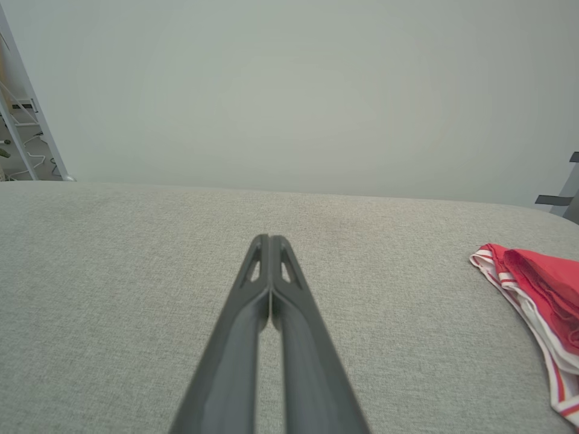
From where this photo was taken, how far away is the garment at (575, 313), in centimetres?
22.8 centimetres

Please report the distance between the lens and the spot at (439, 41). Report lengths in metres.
0.500 metres

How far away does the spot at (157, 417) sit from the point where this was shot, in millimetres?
185 millimetres

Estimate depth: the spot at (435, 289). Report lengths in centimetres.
28.9 centimetres

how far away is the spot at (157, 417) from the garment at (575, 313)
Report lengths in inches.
12.0 inches

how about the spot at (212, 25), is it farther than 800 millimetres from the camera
No

